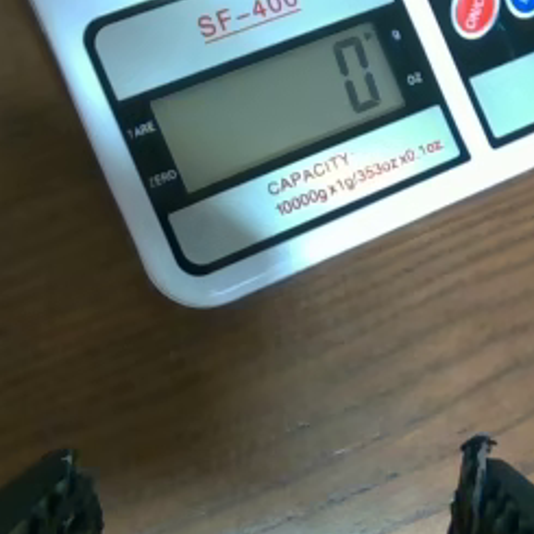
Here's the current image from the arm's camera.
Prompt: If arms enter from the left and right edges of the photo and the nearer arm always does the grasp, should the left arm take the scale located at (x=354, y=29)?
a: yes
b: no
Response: b

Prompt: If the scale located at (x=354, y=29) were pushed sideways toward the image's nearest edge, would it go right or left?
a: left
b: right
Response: b

